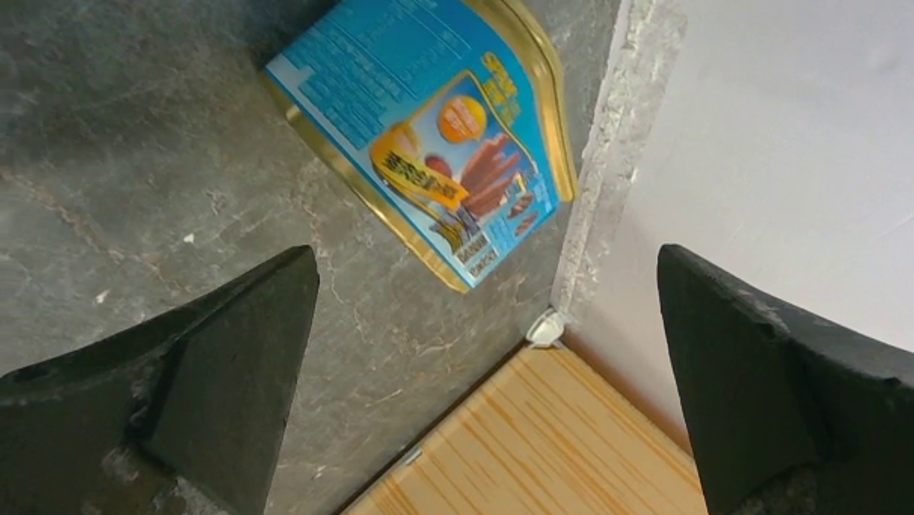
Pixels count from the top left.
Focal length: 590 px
Compared with the jaws, the half-hidden rectangular tin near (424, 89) is off to the left.
Only counting the approach direction, the half-hidden rectangular tin is forward of the fingertip plane by 0.010 meters.
